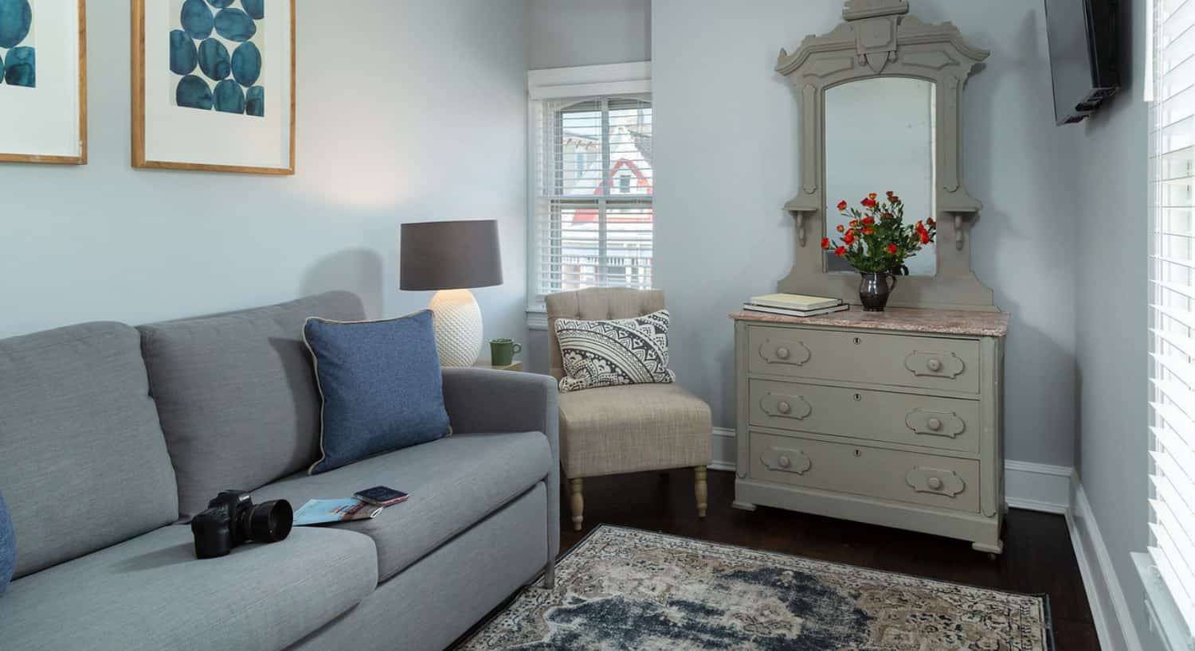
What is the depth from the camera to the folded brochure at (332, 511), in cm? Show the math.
Edges: (293, 514), (383, 507)
Real size parallel to the image plane ≈ 21.0 cm
Size in the image = sqrt((383 - 293)^2 + (514 - 507)^2) = 90 px
Focal length ≈ 890 px
Distance from the camera = focal length * real size / size in the image = 890 * 21.0 / 90 = 207.7 cm
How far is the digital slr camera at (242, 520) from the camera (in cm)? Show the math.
Edges: (191, 531), (291, 506)
Real size parallel to the image plane ≈ 21.5 cm
Size in the image = sqrt((291 - 191)^2 + (531 - 506)^2) = 103 px
Distance from the camera = focal length * real size / size in the image = 890 * 21.5 / 103 = 185.8 cm
